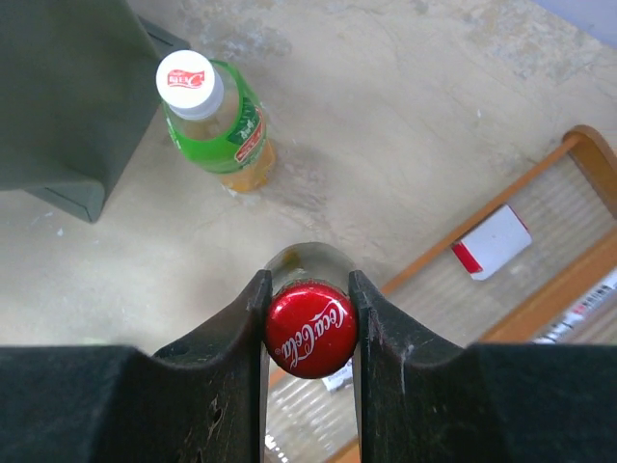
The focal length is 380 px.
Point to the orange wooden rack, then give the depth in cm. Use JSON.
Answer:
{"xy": [578, 155], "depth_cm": 41.1}

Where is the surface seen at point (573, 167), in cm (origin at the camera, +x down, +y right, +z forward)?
(-7.8, 29.1, 42.1)

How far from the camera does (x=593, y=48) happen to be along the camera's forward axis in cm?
42.4

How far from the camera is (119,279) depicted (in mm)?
396

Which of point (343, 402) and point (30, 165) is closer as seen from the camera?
point (343, 402)

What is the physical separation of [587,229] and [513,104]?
0.538 feet

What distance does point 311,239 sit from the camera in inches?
16.06

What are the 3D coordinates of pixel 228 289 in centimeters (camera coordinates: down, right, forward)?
(5.7, -9.2, 40.3)

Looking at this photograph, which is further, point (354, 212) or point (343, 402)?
point (354, 212)

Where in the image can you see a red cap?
[310,329]

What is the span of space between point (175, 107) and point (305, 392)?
1.035 feet

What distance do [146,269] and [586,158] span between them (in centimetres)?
48.7

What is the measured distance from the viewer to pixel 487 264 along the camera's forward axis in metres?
0.394

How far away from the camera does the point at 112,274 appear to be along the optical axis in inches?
15.58

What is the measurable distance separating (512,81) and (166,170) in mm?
393

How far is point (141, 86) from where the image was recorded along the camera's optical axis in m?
0.368

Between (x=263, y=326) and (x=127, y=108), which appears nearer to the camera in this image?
(x=263, y=326)

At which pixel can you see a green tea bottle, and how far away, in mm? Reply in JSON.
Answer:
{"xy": [218, 121], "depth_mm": 209}

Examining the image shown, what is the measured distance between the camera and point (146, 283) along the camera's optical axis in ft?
1.305

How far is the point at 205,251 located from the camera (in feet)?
1.317
